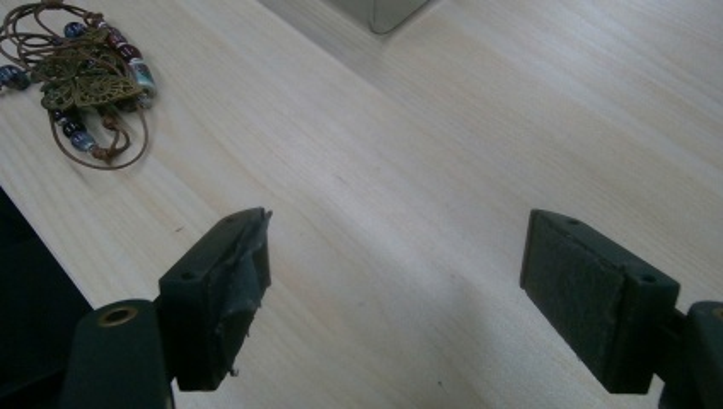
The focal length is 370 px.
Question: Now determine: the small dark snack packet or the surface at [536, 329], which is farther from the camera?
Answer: No small dark snack packet visible

Question: What's the 3D distance the surface at [275, 92] to the surface at [531, 29]?
Answer: Around 12 cm

Question: Looking at this photo, what's the depth of the brass leaf pendant?
Answer: Around 15 cm

